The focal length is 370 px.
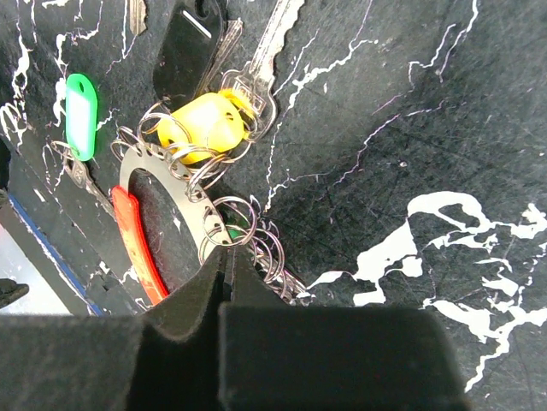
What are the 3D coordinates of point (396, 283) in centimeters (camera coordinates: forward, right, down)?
(13.3, 4.3, 2.8)

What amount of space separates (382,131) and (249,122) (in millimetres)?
46

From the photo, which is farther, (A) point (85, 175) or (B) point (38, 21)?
(A) point (85, 175)

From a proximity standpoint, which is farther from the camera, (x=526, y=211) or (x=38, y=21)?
(x=38, y=21)

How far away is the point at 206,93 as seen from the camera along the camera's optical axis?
137 millimetres

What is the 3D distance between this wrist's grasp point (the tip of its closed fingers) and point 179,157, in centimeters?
4.4

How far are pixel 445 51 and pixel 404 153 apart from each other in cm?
2.9

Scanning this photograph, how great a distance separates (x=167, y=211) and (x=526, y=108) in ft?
0.494

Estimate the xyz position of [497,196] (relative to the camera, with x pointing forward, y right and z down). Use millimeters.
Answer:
(104, 61, -2)

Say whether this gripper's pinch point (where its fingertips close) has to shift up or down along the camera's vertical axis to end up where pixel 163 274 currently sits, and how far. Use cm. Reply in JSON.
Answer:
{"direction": "down", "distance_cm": 2.1}

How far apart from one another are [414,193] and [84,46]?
0.158m

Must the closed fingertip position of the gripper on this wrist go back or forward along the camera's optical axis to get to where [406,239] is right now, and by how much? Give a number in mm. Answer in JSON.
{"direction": "back", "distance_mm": 24}

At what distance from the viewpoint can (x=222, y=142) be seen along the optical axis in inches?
5.34

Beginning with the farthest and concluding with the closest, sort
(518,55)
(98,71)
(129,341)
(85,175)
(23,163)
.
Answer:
1. (23,163)
2. (85,175)
3. (98,71)
4. (518,55)
5. (129,341)

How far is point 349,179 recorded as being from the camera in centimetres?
12.6

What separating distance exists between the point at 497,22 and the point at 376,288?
0.291 ft

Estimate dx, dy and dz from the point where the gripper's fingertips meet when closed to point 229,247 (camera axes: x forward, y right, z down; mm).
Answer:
(11, -1, -1)

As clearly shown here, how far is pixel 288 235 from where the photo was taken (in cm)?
15.0

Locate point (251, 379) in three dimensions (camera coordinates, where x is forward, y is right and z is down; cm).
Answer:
(3.2, -0.2, 1.5)

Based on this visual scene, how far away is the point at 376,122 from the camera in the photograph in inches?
4.44

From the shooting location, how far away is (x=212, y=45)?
0.127m

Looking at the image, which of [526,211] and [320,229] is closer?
[526,211]

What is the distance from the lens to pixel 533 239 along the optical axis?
10.4 cm

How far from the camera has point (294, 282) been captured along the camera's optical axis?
0.160 m

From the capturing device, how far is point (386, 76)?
0.348ft

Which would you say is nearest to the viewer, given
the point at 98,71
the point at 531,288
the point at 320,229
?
the point at 531,288

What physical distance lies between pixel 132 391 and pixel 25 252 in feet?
1.218
